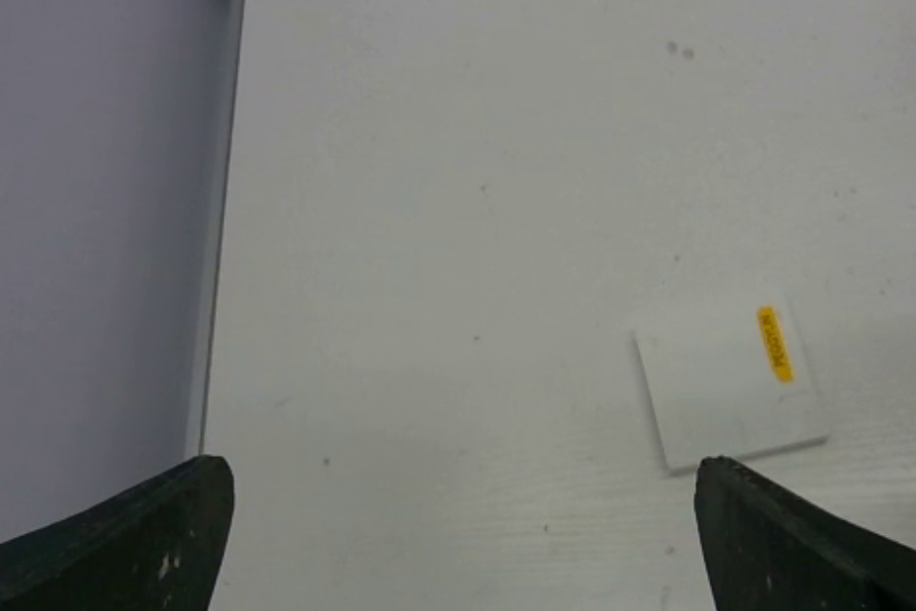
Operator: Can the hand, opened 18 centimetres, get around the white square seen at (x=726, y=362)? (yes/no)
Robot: yes
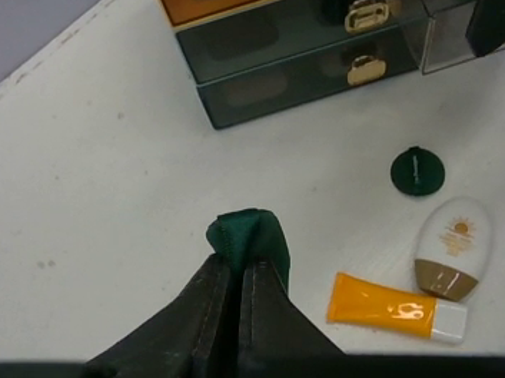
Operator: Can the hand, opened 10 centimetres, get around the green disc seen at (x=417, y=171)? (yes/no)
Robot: yes
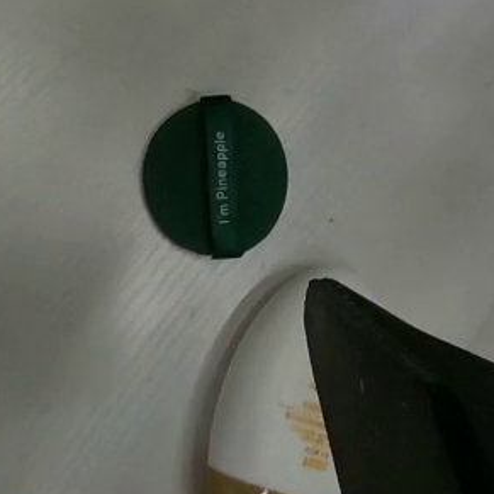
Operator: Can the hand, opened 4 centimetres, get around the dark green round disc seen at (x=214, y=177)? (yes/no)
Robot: no
